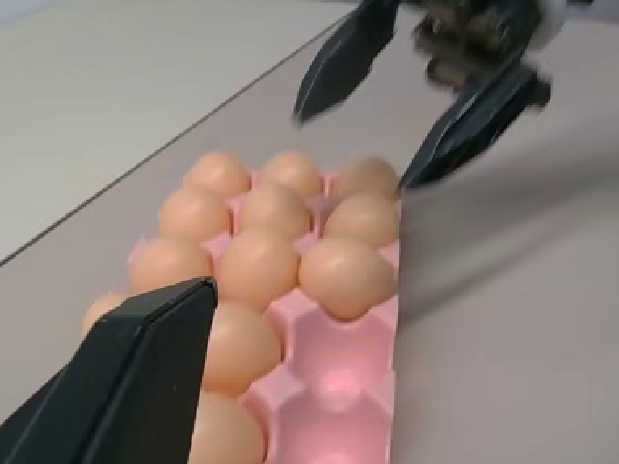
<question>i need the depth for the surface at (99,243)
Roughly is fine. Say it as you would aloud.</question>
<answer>three hundred eighty-five millimetres</answer>
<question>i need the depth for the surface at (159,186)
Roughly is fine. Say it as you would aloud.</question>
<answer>four hundred thirty-six millimetres</answer>
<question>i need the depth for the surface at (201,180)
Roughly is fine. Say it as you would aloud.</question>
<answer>three hundred seventy-one millimetres</answer>
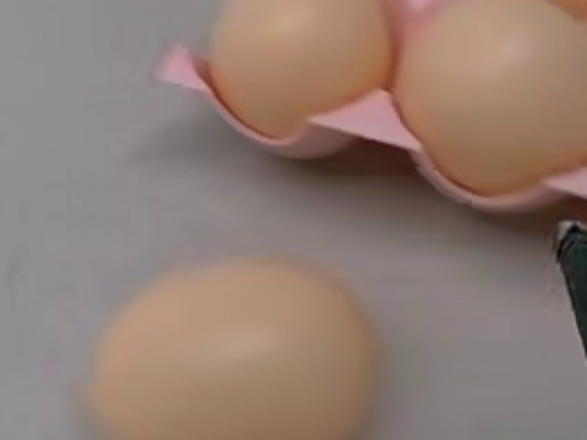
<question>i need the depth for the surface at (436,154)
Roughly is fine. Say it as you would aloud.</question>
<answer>one hundred seventy millimetres</answer>
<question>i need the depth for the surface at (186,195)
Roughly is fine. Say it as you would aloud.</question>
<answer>one hundred ninety-one millimetres</answer>
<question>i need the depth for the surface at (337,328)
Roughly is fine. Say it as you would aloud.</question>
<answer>one hundred forty-six millimetres</answer>
